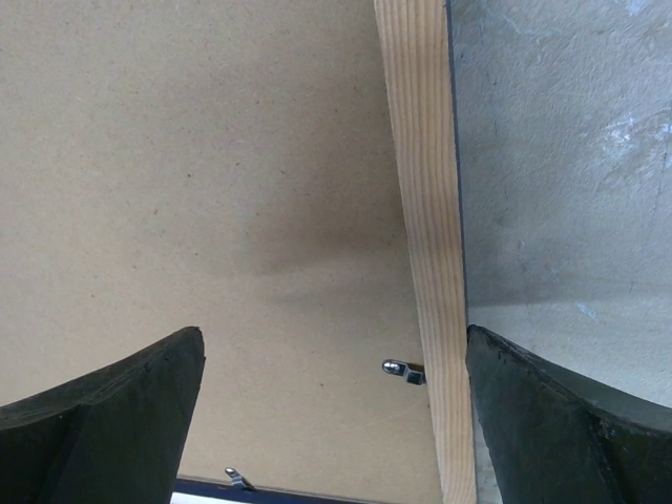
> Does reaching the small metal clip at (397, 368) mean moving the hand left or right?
right
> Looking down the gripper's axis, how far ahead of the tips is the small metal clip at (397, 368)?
1.0 cm
